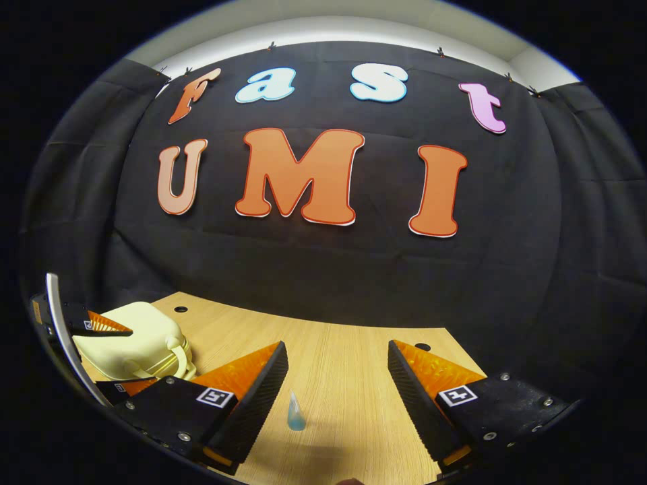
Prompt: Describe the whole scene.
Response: A gripper with black and orange jaws reaches over a light wooden table, with a small bluish cone-shaped object between the jaws and a pale yellow bag-like object to the left. Behind the table hangs a black cloth with colourful letters spelling "Fast UMI". The view is rounded, as if through a fisheye lens.

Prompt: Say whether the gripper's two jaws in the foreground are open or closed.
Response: The two jaws are open, with a clear gap between them.

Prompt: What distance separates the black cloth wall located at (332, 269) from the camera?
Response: roughly 621 mm

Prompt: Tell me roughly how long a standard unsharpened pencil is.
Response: About 19 cm (7.5 inches)

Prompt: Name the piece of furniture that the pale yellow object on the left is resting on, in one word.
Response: Table

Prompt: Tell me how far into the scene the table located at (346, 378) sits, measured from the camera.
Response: roughly 409 mm

